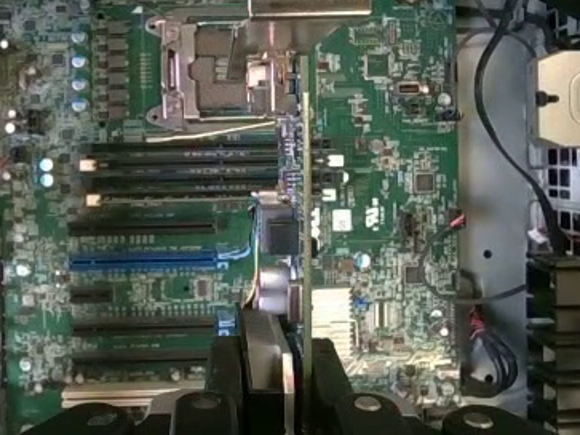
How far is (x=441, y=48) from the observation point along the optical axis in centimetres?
39.7

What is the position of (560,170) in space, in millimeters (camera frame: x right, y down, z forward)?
(168, -30, 411)

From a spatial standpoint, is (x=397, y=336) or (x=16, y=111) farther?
(x=397, y=336)

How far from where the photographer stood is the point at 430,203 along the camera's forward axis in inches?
16.03

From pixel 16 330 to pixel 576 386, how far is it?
1.039ft

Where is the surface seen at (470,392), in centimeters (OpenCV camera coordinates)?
(11.4, 11.0, 42.4)

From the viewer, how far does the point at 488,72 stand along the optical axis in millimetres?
415

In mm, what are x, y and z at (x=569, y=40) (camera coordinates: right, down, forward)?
(165, -105, 382)

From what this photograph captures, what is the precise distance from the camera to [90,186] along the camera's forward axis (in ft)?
1.207

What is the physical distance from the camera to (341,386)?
13.5 cm

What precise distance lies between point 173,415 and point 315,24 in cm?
8.9

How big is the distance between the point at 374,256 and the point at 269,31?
27.3 cm

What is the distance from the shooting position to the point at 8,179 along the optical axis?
364mm

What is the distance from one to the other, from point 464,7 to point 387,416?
1.136ft

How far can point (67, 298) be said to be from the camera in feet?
1.249

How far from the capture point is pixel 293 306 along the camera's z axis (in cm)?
16.5

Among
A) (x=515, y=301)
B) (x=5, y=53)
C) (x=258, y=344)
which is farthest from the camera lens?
(x=515, y=301)

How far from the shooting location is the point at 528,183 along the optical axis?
1.400ft

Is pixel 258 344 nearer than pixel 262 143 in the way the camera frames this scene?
Yes

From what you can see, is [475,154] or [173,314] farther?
[475,154]

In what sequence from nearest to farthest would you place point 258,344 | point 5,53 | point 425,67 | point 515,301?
1. point 258,344
2. point 5,53
3. point 425,67
4. point 515,301

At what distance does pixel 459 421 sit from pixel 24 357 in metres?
0.331

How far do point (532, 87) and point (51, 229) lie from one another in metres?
0.282
